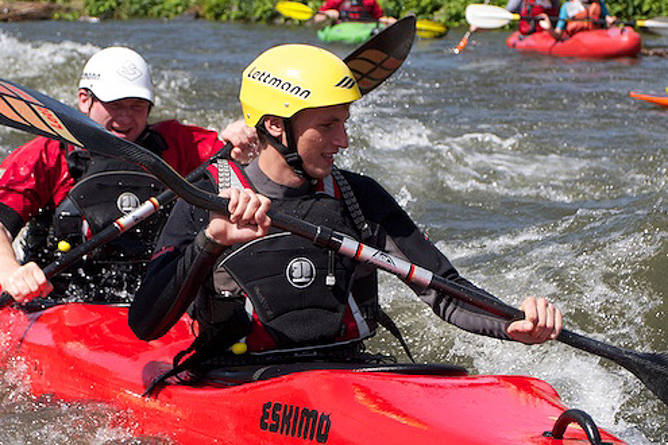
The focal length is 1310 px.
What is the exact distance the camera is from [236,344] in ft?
13.7

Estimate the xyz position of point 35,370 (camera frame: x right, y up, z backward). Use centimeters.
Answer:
(-115, -57, -500)

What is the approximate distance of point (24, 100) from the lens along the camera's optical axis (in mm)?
4554

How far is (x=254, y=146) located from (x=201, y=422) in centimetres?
93

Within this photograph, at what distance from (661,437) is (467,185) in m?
4.22

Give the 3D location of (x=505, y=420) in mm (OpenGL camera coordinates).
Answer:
(470, -544, -3623)

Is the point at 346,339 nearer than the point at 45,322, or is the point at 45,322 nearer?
the point at 346,339

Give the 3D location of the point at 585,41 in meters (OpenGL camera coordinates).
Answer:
(2.93, 2.13, -15.53)

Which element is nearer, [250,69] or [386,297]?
[250,69]

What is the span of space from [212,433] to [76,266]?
1.55 meters

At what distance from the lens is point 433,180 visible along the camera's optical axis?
9074mm

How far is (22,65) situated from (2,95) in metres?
10.5

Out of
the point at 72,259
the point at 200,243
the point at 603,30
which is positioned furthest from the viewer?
the point at 603,30

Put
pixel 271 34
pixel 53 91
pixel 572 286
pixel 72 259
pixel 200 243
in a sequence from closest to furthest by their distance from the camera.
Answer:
1. pixel 200 243
2. pixel 72 259
3. pixel 572 286
4. pixel 53 91
5. pixel 271 34

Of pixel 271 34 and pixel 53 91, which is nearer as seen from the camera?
pixel 53 91

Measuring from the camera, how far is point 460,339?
5940mm

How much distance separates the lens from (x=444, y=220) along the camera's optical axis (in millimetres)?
7991

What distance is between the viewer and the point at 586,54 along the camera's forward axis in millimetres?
15486

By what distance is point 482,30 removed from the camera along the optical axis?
1976 centimetres

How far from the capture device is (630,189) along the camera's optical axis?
847 cm

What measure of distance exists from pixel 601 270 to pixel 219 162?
2.90 m

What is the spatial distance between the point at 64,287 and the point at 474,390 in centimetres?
226

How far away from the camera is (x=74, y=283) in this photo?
5457 millimetres
